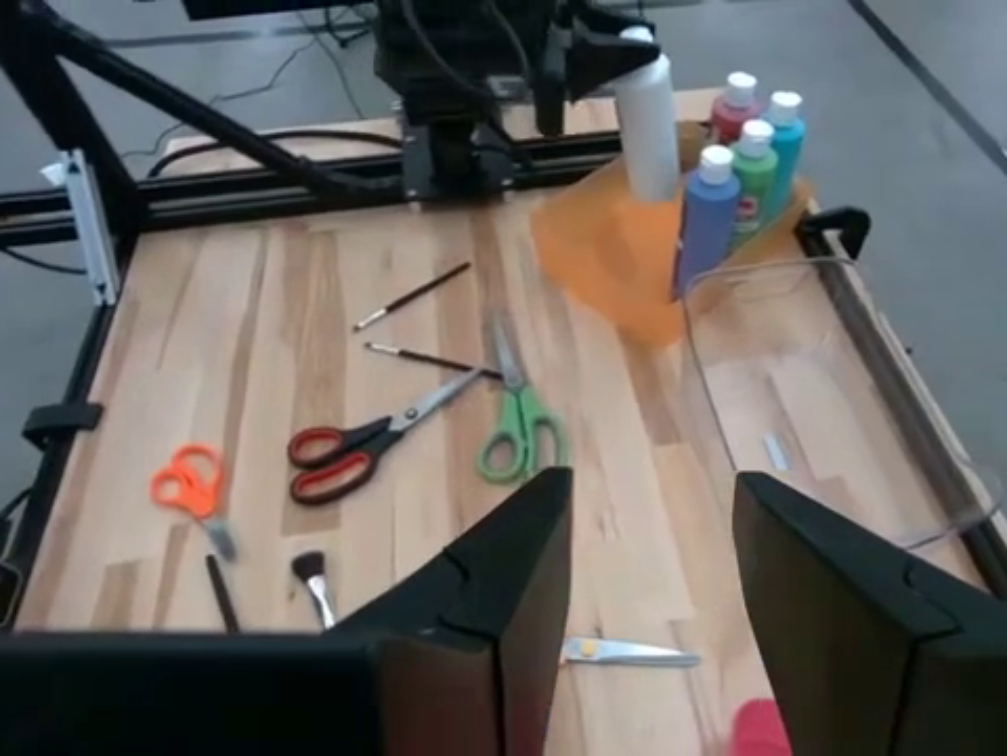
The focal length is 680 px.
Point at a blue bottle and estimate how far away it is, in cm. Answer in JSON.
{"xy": [710, 185], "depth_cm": 59.7}
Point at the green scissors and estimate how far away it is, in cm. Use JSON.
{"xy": [523, 416], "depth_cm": 60.9}
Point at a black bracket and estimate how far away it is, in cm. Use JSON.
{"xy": [57, 421], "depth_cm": 59.6}
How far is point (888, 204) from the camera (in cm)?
218.5
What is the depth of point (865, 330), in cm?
67.6
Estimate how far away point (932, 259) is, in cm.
202.8
